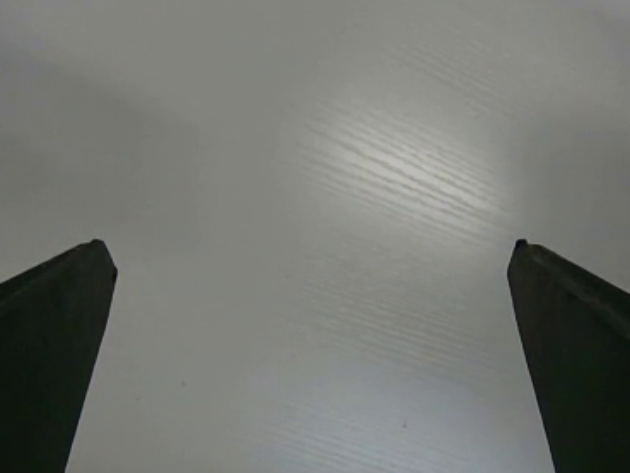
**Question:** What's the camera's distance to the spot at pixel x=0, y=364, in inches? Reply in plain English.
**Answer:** The camera sees the spot at pixel x=0, y=364 at a depth of 4.1 in.

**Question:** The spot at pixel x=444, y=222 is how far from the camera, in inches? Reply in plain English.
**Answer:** The z-distance from the camera to the spot at pixel x=444, y=222 is 16.2 in.

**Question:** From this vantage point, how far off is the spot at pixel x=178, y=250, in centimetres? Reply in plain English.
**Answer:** The spot at pixel x=178, y=250 appears at a camera distance of 38.6 cm.

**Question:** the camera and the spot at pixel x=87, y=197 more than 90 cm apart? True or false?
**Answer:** false

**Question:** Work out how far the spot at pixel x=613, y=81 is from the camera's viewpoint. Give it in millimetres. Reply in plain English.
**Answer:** The spot at pixel x=613, y=81 has a depth from the camera of 414 mm.

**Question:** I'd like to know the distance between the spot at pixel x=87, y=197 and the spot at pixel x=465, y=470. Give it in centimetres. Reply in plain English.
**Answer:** The spot at pixel x=87, y=197 and the spot at pixel x=465, y=470 are 29.1 cm apart.

